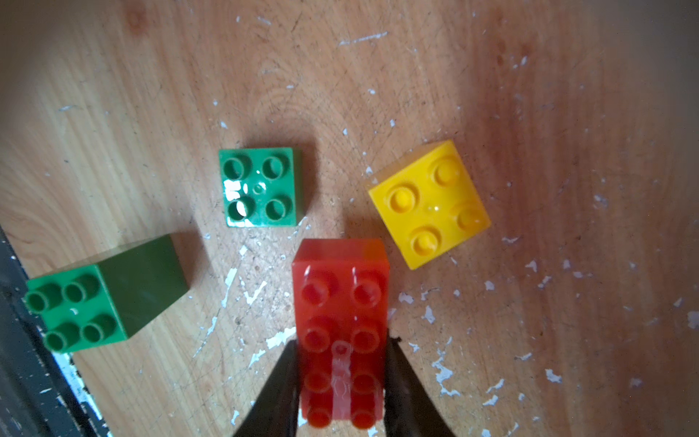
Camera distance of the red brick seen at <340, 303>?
The estimated depth of the red brick seen at <340, 303> from the camera is 7.9 cm.

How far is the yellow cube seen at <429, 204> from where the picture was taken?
The yellow cube seen at <429, 204> is at a depth of 8.7 cm.

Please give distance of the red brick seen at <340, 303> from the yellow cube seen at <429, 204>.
The red brick seen at <340, 303> and the yellow cube seen at <429, 204> sit about 4.4 cm from each other.

